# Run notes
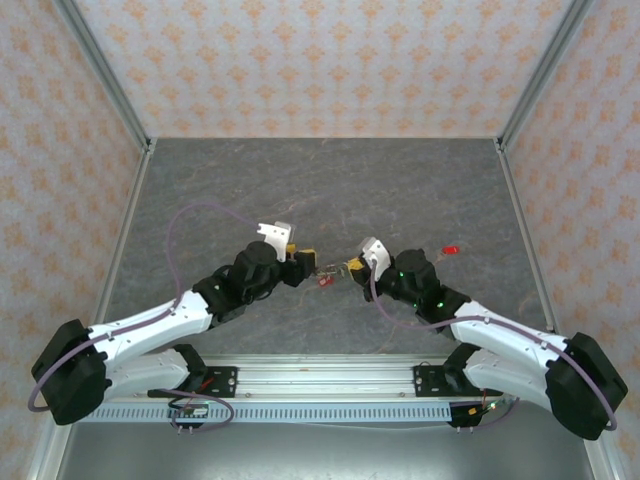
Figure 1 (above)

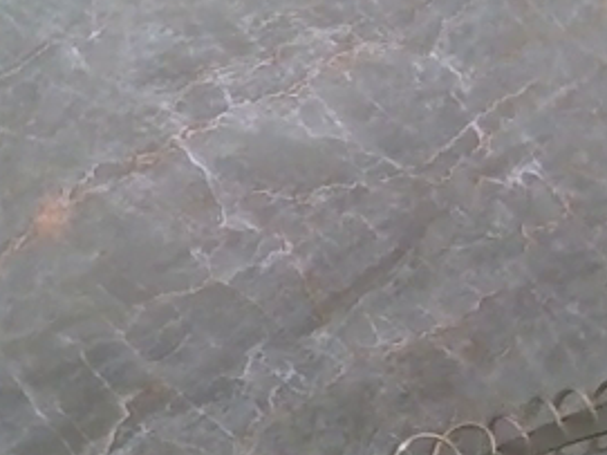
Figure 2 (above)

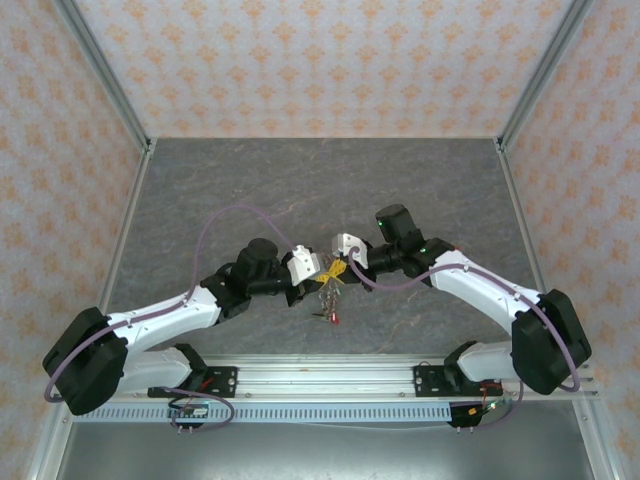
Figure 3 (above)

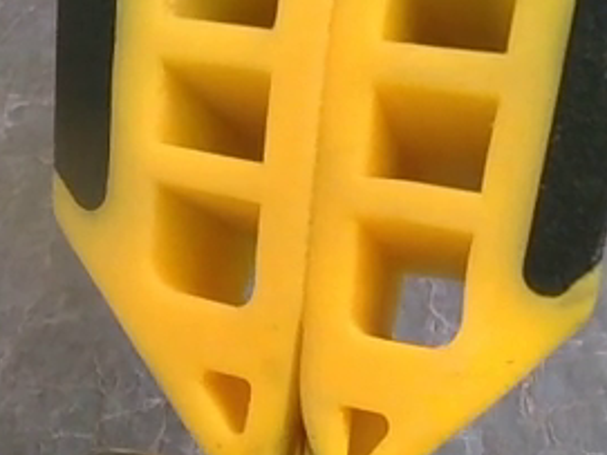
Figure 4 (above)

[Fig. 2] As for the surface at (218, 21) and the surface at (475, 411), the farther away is the surface at (218, 21).
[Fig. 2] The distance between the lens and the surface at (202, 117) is 0.35 m.
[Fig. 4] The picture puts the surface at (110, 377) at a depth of 0.28 m.
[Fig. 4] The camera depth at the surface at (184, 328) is 0.08 m.
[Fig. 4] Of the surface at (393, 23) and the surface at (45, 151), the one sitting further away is the surface at (45, 151).
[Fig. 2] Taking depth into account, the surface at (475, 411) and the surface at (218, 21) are 0.20 m apart.
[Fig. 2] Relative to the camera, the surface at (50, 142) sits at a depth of 0.32 m.
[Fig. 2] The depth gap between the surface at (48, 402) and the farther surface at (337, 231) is 0.08 m.
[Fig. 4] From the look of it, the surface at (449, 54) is 0.07 m from the camera.
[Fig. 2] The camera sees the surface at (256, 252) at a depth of 0.32 m.
